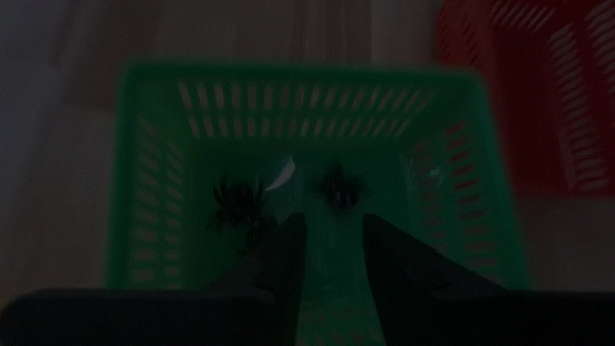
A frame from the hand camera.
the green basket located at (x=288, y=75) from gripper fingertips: 6.5cm
